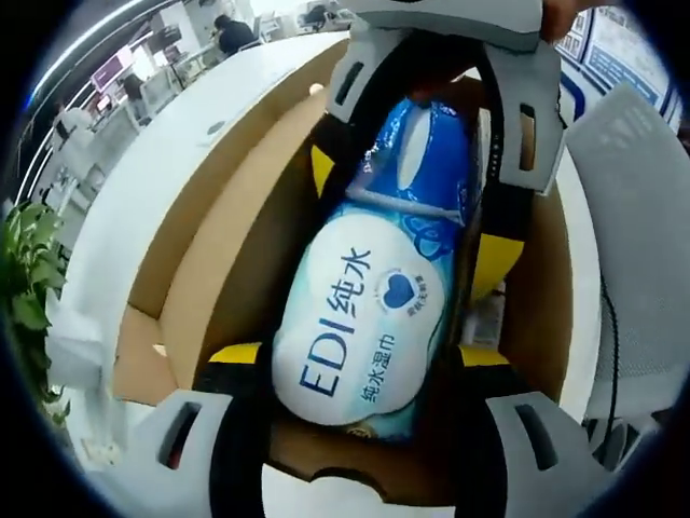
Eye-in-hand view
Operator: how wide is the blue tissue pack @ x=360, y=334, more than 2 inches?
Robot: Yes.
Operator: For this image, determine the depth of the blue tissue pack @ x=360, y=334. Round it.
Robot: About 10 centimeters.
